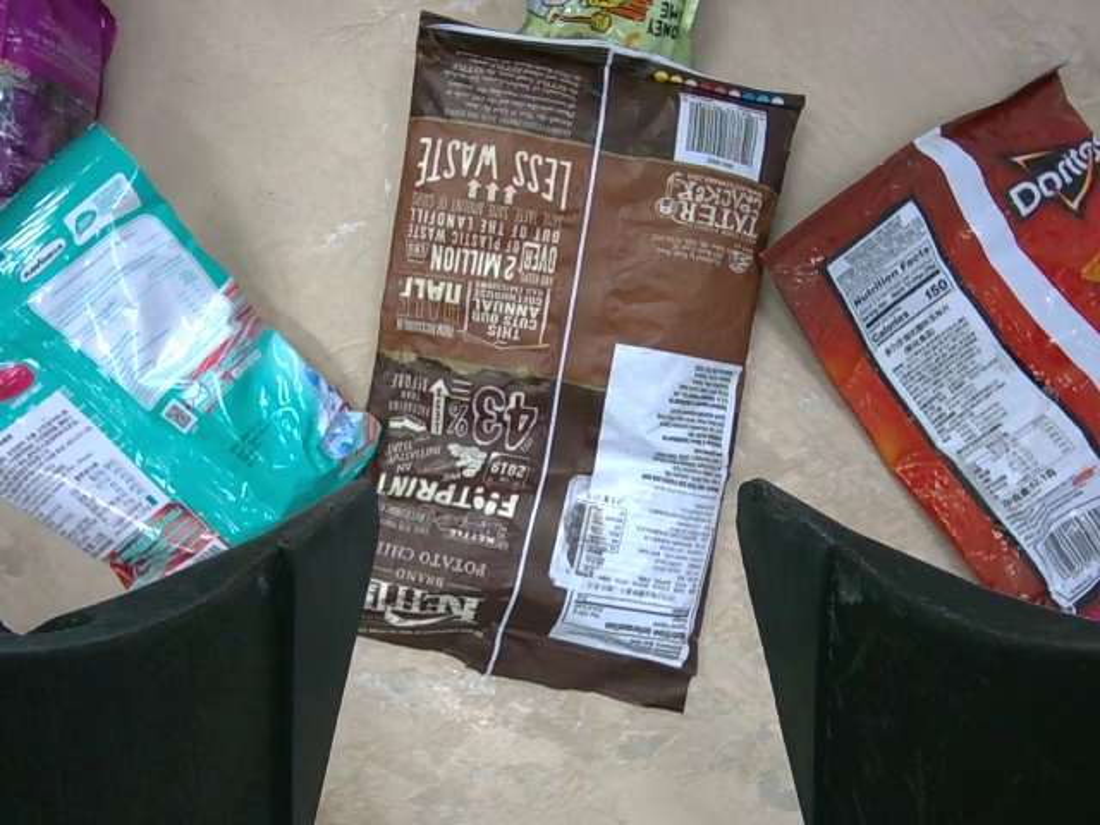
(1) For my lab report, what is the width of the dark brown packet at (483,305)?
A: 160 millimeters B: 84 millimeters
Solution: A
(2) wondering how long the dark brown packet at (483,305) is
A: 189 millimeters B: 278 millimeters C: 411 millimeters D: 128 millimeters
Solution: B
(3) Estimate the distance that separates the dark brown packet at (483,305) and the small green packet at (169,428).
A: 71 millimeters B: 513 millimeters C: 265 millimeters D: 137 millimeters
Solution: D
